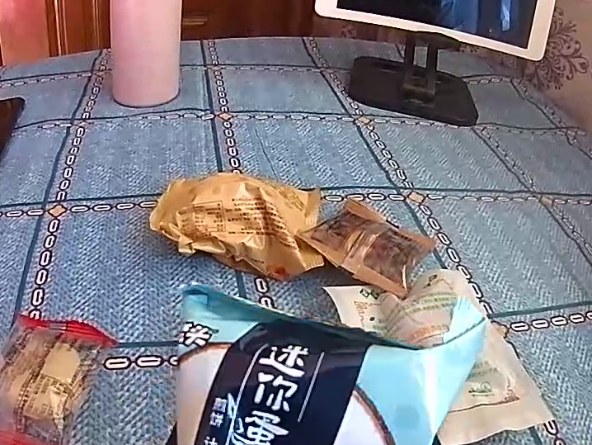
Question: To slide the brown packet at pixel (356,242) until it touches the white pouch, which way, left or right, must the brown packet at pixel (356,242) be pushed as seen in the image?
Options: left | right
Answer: right

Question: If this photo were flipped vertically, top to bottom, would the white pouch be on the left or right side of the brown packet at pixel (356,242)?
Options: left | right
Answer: right

